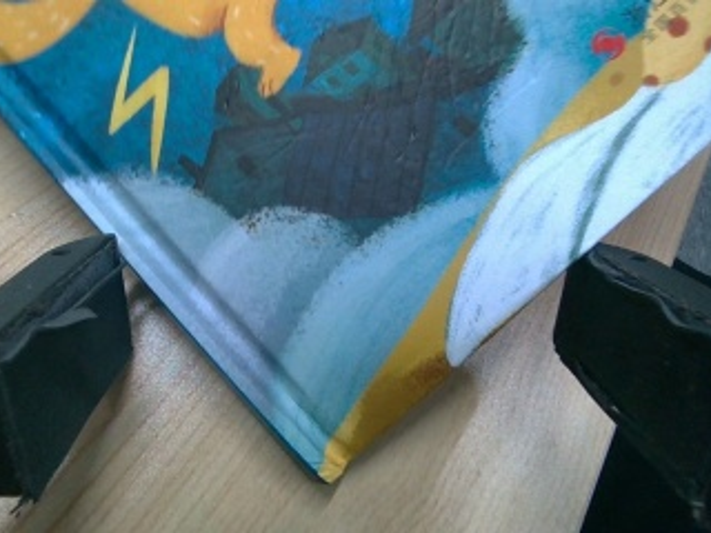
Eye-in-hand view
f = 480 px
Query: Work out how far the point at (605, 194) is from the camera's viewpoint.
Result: Roughly 3.5 inches
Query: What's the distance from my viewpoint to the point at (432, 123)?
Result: Roughly 3.5 inches
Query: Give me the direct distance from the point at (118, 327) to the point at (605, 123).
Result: Roughly 3.7 inches
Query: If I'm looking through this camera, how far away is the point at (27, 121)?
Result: Roughly 4.1 inches
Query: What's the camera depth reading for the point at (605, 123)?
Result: Roughly 3.5 inches
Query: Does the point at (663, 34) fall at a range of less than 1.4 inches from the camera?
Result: No
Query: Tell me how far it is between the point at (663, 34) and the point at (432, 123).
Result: Roughly 1.7 inches
